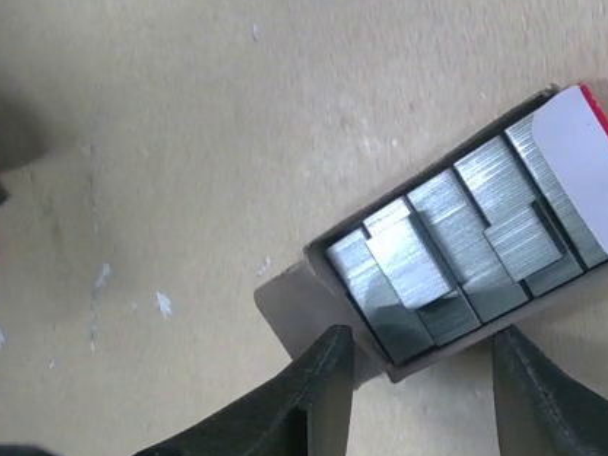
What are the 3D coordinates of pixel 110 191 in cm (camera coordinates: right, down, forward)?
(-5.3, -1.0, 19.2)

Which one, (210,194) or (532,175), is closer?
(532,175)

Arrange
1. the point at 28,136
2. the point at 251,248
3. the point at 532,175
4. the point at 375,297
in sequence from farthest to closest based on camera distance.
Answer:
the point at 28,136 → the point at 251,248 → the point at 375,297 → the point at 532,175

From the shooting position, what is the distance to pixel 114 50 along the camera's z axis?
0.181 m

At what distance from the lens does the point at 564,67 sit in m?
0.128

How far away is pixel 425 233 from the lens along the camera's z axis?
0.457 ft

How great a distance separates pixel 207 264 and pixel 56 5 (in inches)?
3.11

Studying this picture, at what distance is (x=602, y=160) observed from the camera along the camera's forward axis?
0.115 metres

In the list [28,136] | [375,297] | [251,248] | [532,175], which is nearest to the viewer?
[532,175]

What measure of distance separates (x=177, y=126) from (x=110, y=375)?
83 millimetres

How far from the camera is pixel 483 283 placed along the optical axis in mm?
135

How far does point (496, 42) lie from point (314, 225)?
0.204ft

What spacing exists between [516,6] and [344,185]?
0.186 feet

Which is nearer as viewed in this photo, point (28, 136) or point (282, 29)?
point (282, 29)

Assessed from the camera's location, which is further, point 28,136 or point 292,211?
point 28,136

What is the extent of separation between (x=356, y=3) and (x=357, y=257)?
5.7 centimetres

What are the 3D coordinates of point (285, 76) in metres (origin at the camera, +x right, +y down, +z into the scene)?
(-0.004, -0.036, 0.159)

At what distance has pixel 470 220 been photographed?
0.441 ft

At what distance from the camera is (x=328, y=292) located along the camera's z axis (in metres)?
0.154

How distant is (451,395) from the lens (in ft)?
0.507

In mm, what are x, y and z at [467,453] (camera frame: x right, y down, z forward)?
(42, 58, 156)

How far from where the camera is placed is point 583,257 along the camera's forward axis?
0.124 m

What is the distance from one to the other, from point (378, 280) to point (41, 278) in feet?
0.381
